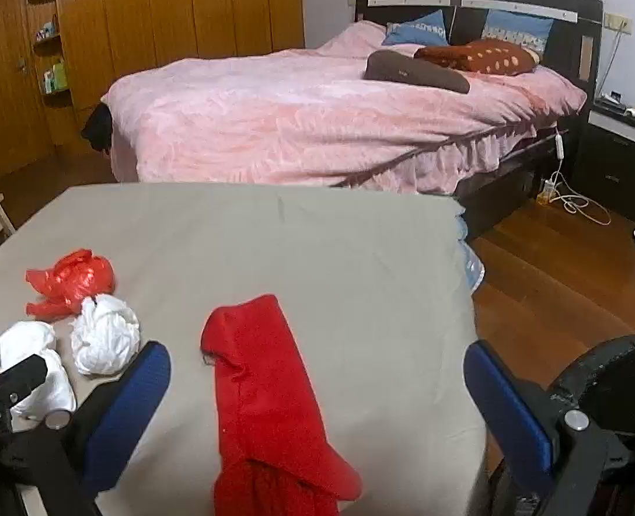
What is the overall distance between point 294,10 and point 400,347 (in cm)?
370.8

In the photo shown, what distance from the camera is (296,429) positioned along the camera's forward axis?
0.173 meters

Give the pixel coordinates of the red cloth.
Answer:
(264,419)

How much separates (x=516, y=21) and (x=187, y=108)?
1.876 m

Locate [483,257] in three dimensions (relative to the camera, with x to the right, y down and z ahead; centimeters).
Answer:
(54.5, 0.2, 108.8)

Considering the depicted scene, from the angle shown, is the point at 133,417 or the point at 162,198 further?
the point at 162,198

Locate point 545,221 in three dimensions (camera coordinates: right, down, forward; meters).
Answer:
(0.932, -0.142, 1.242)

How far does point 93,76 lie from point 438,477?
10.540 ft

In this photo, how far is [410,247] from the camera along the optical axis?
0.319 m

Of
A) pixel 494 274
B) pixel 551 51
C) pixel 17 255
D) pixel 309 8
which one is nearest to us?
pixel 17 255

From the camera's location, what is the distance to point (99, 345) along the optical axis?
0.191 meters

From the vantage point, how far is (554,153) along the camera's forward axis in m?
1.276

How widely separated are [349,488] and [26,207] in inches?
100.21

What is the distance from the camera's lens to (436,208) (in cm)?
38.1

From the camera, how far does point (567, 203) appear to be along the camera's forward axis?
134.5 cm

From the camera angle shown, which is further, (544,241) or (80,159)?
(80,159)

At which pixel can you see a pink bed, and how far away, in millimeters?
(316, 114), 692 millimeters

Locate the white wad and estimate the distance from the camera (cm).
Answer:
(58,394), 17.7 cm

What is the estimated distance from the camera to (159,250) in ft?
1.090

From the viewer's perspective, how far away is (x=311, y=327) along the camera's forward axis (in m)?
0.247
